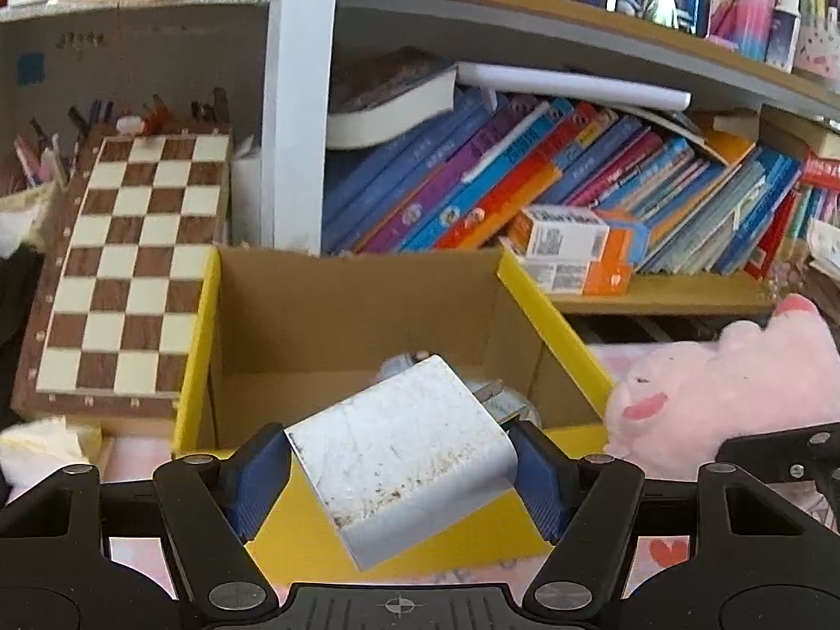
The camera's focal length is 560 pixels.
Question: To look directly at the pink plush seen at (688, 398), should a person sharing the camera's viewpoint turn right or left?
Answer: Right

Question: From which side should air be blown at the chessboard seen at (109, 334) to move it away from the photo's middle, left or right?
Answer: Right

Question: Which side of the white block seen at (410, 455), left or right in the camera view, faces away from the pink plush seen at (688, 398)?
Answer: Left

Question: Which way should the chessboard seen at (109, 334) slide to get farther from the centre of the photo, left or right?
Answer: Left

